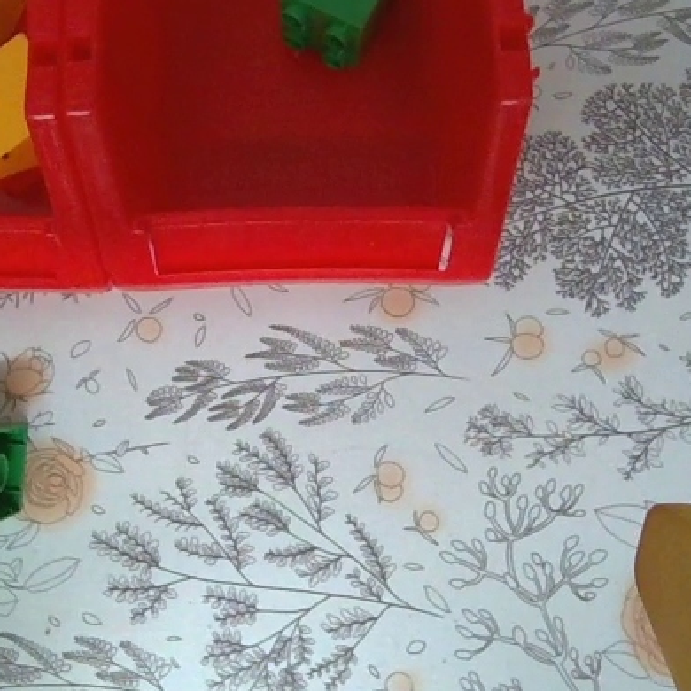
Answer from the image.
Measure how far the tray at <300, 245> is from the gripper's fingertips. Approx. 127 mm.
